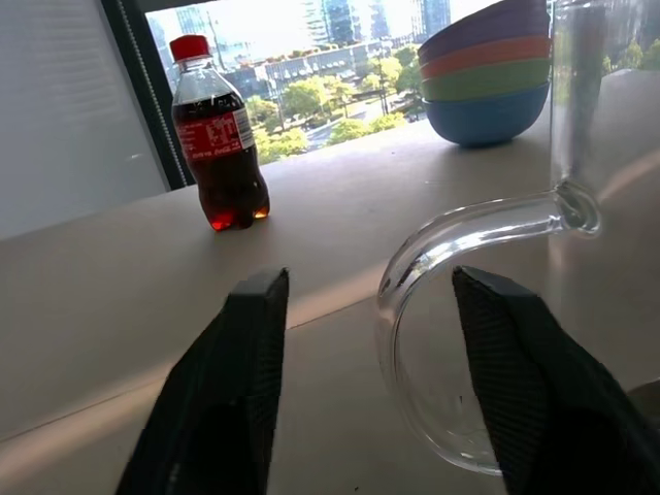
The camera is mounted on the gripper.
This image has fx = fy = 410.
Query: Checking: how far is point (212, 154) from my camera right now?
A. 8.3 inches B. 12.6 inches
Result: B
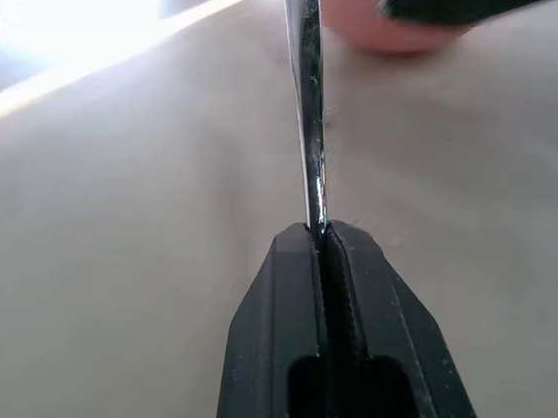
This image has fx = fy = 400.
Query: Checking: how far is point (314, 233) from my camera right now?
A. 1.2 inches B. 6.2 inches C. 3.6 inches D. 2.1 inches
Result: C
